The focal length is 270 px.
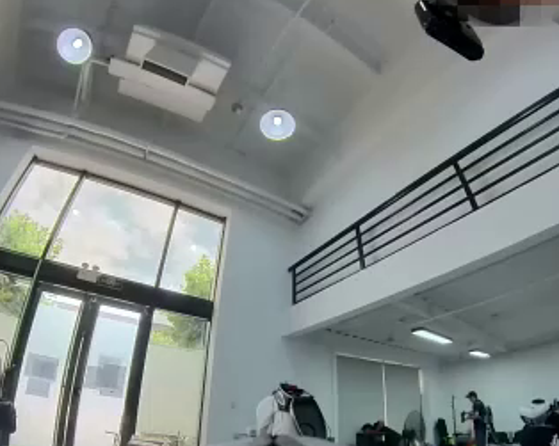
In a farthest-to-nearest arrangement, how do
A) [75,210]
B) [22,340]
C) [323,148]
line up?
[323,148], [75,210], [22,340]

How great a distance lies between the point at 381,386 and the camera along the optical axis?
474.7 centimetres

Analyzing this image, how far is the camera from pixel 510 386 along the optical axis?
4414 millimetres

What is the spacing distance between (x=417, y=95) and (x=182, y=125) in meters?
3.951

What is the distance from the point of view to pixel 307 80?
4484 mm

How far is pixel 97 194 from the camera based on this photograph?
3.995m

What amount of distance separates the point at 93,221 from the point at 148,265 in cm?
113.9

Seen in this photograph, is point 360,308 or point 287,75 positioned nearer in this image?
point 360,308

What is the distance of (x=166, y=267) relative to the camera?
3920mm

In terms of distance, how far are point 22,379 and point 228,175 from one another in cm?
427.3

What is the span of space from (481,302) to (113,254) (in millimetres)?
5352

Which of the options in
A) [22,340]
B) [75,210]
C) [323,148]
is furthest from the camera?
[323,148]

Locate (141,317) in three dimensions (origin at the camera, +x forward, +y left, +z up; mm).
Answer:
(3281, 1931, -1227)

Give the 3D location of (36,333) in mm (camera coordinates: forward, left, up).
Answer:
(2434, 3072, -1170)

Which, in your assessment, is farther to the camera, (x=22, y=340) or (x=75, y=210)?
(x=75, y=210)

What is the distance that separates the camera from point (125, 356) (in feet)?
9.452

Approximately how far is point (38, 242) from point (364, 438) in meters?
6.042

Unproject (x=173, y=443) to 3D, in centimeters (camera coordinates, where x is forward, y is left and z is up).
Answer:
(245.0, 136.3, -269.9)

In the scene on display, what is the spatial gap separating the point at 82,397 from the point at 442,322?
534.2cm

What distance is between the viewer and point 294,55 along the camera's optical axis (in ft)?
13.799

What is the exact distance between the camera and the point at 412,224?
10.473ft

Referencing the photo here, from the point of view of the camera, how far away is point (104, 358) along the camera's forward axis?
8.945ft

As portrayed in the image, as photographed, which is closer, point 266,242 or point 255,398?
point 255,398
